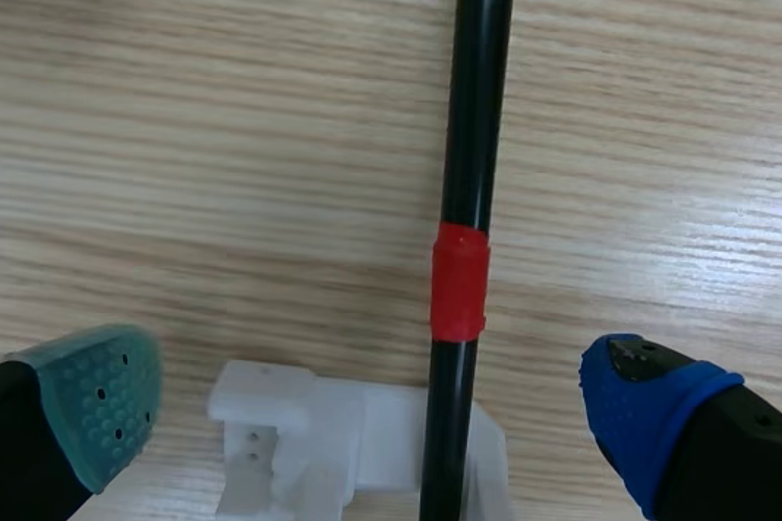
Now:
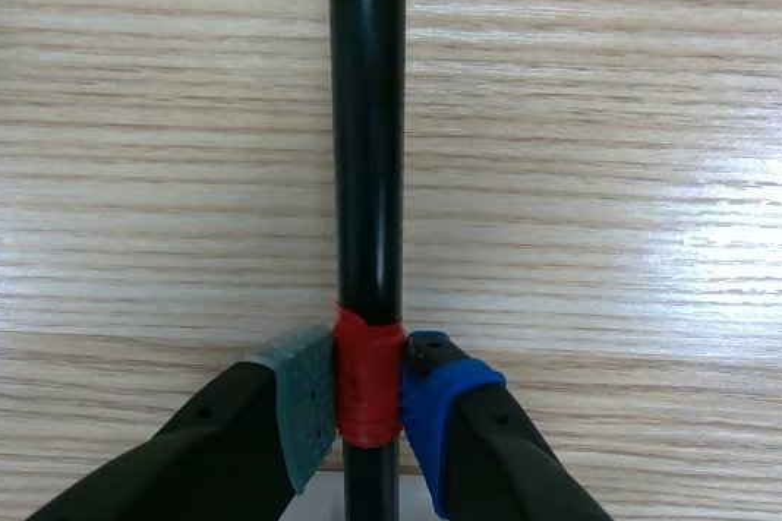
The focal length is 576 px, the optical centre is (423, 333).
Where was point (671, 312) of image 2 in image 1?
[657, 260]
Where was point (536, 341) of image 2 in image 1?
[547, 276]
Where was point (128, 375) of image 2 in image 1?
[199, 278]
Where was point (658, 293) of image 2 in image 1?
[648, 243]
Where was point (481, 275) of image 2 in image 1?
[509, 214]
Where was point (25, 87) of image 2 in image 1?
[161, 18]
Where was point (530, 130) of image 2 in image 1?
[562, 97]
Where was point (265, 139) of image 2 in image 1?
[351, 82]
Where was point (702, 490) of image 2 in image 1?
hidden
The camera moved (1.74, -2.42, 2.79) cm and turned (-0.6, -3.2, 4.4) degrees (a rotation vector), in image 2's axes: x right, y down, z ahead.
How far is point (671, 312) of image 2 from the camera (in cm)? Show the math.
Same point in image 1: (657, 260)
Lens distortion: small
With the camera's turn undone = (657, 260) rotated by (0.6, 3.2, -4.4) degrees = (689, 233)
Shift in y = 233 − 312 = -79 px
Pixels from centre = 233 − 333 = -100 px
Depth = (focal length × move down − pixels from centre × move ahead) / shift = (576 × (-2.42) − (-100) × 2.79) / (-79) = (-1393.92 − (-279)) / (-79) = -1114.92 / (-79) = 14.1 cm
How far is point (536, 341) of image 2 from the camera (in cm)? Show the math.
Same point in image 1: (547, 276)
Lens distortion: small
With the camera's turn undone = (547, 276) rotated by (0.6, 3.2, -4.4) degrees = (576, 258)
Shift in y = 258 − 341 = -83 px
Pixels from centre = 258 − 333 = -75 px
Depth = (focal length × move down − pixels from centre × move ahead) / shift = (576 × (-2.42) − (-75) × 2.79) / (-83) = (-1393.92 − (-209.25)) / (-83) = -1184.67 / (-83) = 14.3 cm
